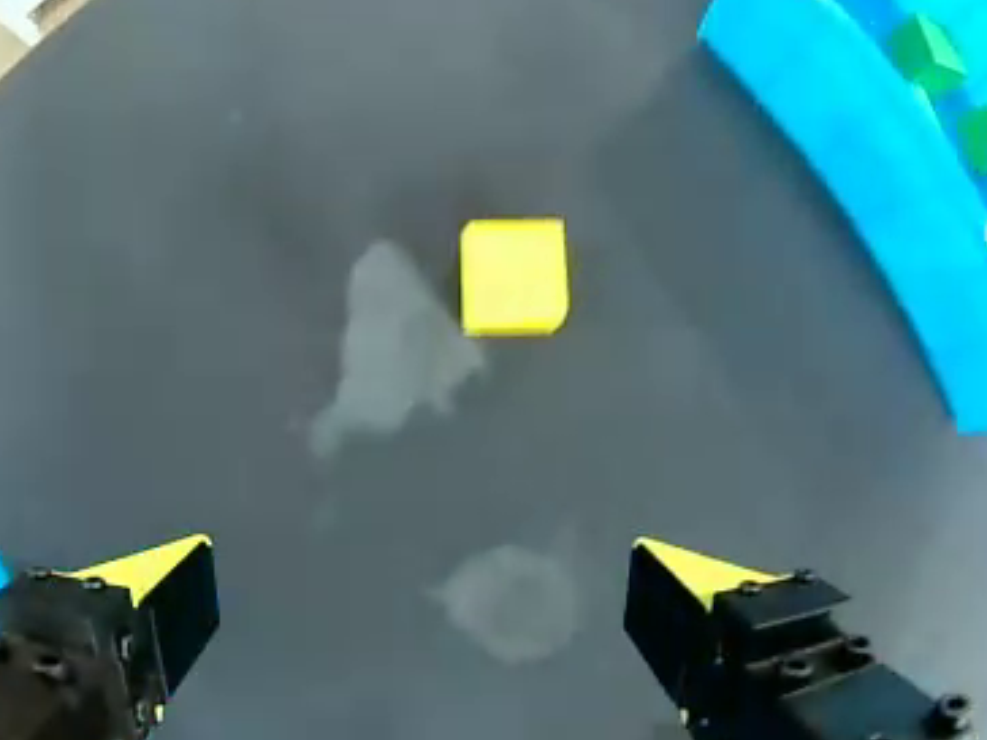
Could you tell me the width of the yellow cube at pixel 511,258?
Probably around 0.032 metres.
